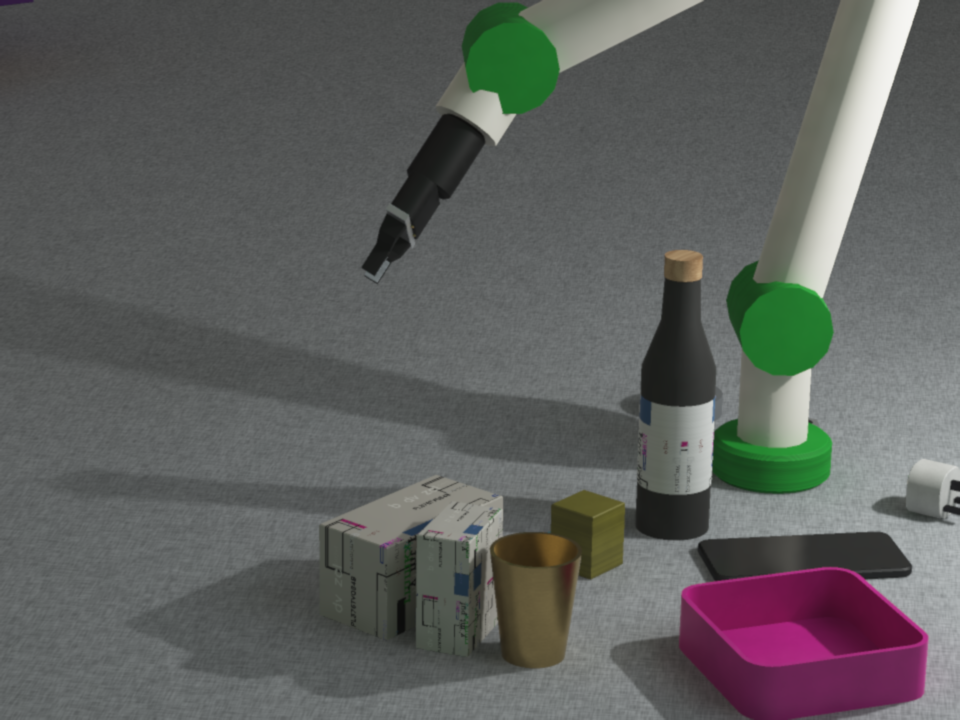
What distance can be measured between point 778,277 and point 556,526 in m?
0.30

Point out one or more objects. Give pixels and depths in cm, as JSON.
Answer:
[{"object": "plug", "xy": [933, 489], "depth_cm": 212.9}, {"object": "phone", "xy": [805, 555], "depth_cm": 204.9}]

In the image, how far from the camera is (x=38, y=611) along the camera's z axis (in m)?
1.95

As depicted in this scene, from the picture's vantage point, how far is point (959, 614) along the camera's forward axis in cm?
196.9

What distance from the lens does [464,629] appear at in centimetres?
187.8

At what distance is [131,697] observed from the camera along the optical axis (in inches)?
71.52

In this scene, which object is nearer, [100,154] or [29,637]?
[29,637]

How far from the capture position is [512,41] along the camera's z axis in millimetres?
2143

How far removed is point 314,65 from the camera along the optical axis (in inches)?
145.22

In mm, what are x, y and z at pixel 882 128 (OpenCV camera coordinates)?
(526, -302, 3394)

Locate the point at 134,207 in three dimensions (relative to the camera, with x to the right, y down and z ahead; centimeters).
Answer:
(-39.7, -17.5, 298.6)

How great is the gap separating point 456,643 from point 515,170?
1.36 metres

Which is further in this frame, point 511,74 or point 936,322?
point 936,322

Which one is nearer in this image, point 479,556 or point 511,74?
point 479,556

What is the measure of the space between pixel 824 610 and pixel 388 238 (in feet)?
1.56

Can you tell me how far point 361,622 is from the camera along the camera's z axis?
192.1 centimetres

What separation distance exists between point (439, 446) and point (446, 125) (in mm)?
297

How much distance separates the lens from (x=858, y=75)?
6.871 feet
